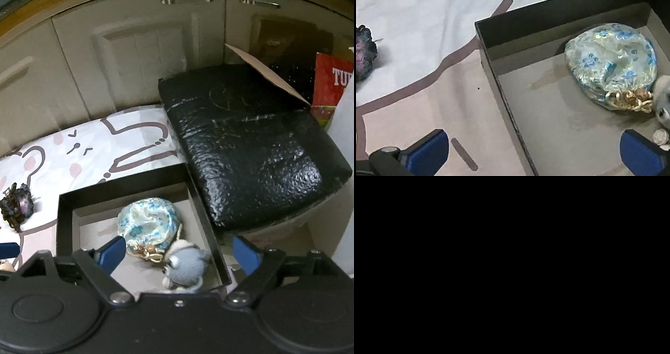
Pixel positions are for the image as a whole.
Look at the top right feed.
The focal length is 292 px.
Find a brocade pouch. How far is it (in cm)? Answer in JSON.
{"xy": [611, 63], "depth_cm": 26.2}
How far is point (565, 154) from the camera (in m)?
0.253
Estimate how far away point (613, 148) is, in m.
0.257
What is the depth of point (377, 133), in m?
0.251
